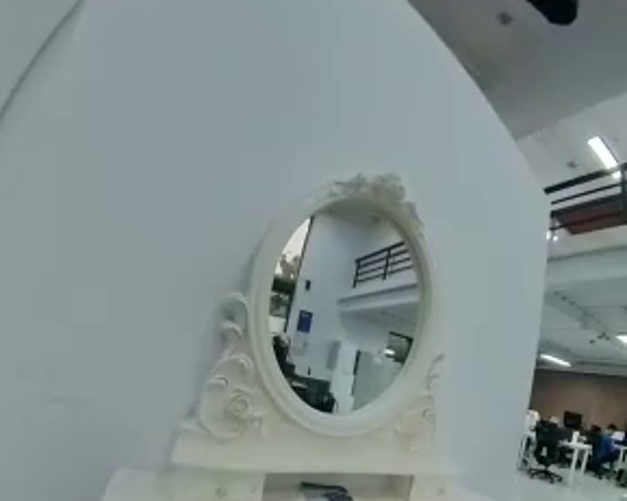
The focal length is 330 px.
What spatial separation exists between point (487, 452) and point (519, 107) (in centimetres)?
510.2

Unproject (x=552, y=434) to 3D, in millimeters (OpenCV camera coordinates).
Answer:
(4113, 2985, 4074)

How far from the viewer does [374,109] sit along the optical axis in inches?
40.83

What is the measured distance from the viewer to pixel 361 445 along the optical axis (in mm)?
725

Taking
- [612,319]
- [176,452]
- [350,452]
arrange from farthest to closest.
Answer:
1. [612,319]
2. [350,452]
3. [176,452]

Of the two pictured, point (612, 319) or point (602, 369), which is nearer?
point (612, 319)

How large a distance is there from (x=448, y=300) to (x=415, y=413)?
14.68 inches

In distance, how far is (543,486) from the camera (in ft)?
10.609

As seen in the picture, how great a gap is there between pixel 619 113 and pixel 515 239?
4.701 metres

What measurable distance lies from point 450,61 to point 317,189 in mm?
903

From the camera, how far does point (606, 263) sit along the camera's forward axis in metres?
2.503

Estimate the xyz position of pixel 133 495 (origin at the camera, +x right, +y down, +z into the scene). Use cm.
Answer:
(-36.2, 41.7, 47.6)

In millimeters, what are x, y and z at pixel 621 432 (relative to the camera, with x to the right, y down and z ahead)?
(5605, 2956, 3695)

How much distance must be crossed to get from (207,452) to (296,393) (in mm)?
249

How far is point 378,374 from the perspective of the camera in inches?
33.05

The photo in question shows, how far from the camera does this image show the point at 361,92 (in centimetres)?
103.5

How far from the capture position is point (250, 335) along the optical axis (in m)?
0.710

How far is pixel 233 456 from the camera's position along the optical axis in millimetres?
576

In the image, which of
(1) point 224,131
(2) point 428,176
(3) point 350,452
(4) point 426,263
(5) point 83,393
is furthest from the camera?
(2) point 428,176

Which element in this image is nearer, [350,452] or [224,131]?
[350,452]

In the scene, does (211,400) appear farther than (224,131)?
No

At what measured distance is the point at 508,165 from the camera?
4.156 ft

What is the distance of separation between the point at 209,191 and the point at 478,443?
3.704 feet
